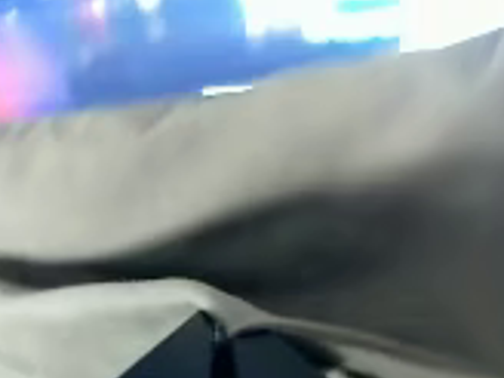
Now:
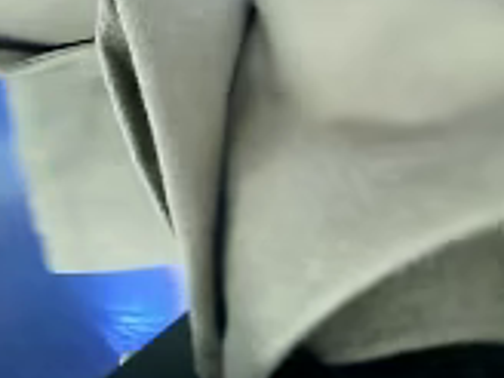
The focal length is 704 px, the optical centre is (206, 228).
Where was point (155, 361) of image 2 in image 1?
on the gripper
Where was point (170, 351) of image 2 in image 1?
on the gripper
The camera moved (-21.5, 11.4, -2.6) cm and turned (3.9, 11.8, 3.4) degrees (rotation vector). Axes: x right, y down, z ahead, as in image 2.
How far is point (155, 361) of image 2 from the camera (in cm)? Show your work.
In image 1: it moves with the camera, so can't triangulate
Depth ~ 12.8 cm
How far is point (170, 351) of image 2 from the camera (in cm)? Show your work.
In image 1: it moves with the camera, so can't triangulate
Depth ~ 13.3 cm
